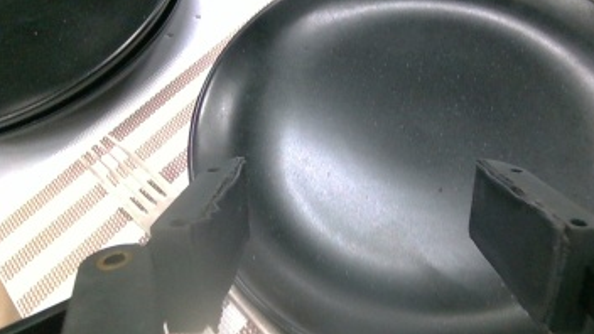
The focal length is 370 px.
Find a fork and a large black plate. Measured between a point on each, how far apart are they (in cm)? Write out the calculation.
Fork: pixel (139, 188), depth ≈ 19.0 cm
Large black plate: pixel (419, 66), depth ≈ 19.3 cm
Offset in the image plane ≈ 16.0 cm
Depth offset = 19.3 − 19.0 = 0.3 cm
Straight-line distance = √(offset in the image plane² + depth offset²) = √(16.0² + 0.3²) = 16.0 cm
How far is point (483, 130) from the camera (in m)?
0.171
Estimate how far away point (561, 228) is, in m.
0.066
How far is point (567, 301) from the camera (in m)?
0.068
